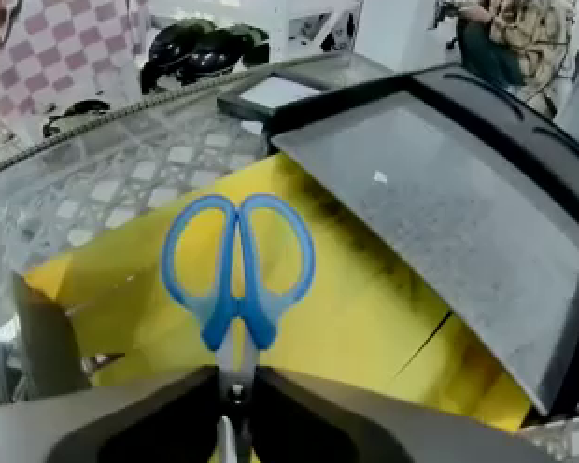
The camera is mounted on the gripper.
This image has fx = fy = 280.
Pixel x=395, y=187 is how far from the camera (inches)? Approximately 6.0 inches.
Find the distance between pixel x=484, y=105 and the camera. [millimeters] Approximately 206 millimeters.
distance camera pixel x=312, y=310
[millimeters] Approximately 160 millimeters.
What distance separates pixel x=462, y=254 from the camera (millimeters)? Approximately 129 millimeters.
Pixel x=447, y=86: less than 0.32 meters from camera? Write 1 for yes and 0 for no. 1
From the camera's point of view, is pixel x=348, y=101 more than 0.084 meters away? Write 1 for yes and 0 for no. 1
